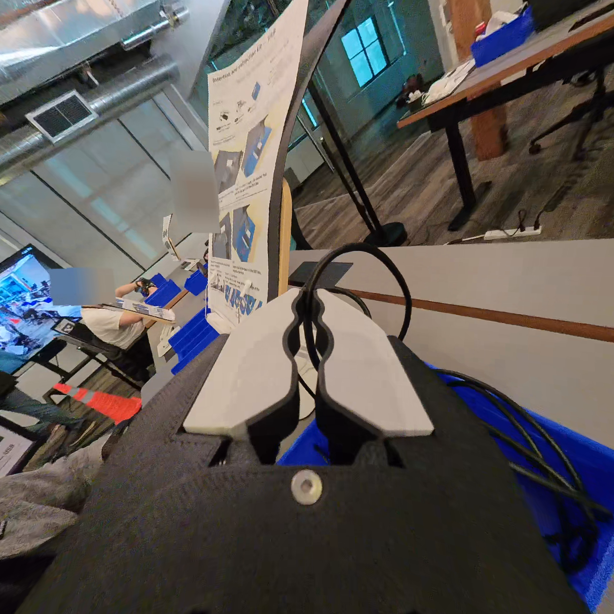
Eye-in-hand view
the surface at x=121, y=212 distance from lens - 4.57 m
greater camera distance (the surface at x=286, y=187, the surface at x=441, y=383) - The surface at x=286, y=187
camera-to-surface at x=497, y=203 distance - 1.80 m
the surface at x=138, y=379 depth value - 2.44 m
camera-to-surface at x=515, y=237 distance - 1.51 m
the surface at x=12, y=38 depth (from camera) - 2.20 m
